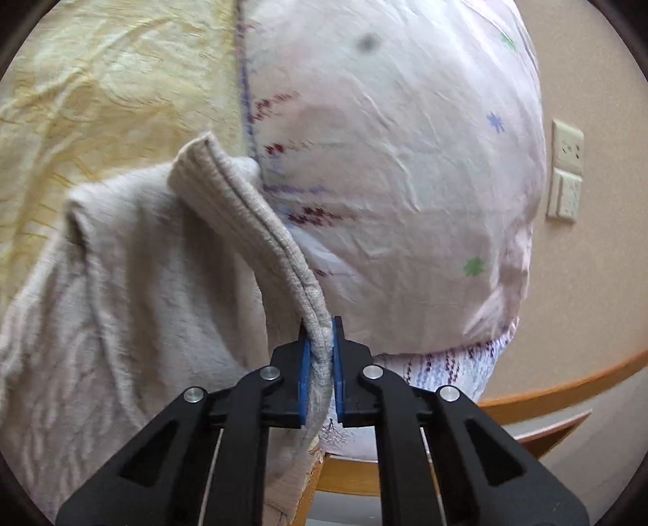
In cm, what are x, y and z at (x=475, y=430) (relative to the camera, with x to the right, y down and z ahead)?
(4.4, 4.8, 5.0)

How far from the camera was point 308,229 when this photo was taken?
23.1 centimetres

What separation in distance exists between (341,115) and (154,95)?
12.8 cm

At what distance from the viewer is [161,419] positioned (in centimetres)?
5.1

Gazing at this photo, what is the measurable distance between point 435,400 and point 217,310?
12.0cm

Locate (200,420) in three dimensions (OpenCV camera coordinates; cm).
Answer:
(-3.6, 4.5, 5.6)

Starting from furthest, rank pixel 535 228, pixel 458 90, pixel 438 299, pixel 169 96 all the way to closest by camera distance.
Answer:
pixel 535 228 → pixel 438 299 → pixel 458 90 → pixel 169 96

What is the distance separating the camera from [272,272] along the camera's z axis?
104 mm

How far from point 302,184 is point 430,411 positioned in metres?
0.187

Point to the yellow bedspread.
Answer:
(101, 81)

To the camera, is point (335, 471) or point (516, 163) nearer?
point (516, 163)

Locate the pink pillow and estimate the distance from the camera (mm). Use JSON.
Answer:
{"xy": [405, 161], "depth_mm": 168}

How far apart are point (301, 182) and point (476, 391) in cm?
51.0

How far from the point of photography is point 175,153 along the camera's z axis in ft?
0.399

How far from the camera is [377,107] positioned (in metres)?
0.151

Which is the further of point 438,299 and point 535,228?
point 535,228

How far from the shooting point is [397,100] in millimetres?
146

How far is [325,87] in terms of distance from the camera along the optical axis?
0.486 ft

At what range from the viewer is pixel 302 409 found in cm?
6.4
